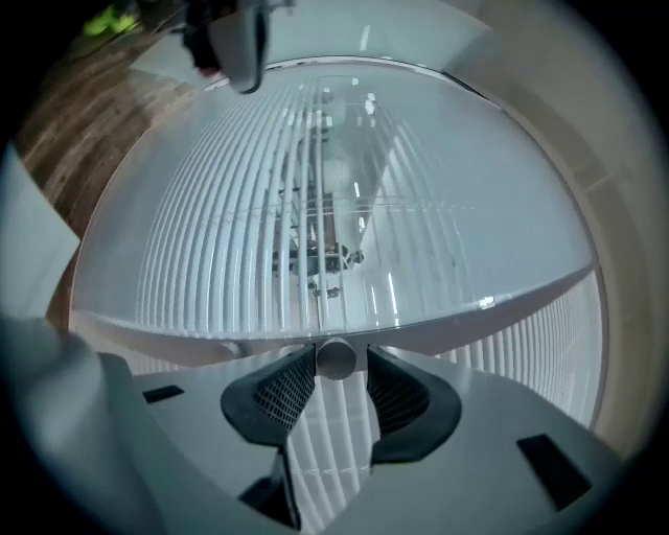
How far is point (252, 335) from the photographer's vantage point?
13.4 centimetres

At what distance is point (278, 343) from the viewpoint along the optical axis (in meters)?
0.123

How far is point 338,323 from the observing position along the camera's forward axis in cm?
14.1

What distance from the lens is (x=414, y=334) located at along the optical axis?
12.6cm

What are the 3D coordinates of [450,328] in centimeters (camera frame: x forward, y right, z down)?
(12.6, 11.0, 6.1)

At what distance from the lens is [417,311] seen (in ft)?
0.481

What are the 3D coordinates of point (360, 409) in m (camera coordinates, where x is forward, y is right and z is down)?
(0.111, 0.022, 0.129)

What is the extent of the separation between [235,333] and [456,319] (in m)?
0.219

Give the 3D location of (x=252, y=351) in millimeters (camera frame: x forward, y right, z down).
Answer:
(121, -74, 77)

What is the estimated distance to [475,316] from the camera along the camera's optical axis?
0.129 m

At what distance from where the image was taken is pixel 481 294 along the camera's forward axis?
0.148 metres

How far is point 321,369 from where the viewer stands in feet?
0.340

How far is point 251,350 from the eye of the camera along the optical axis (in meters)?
0.121

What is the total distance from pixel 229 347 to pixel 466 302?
9.90 inches
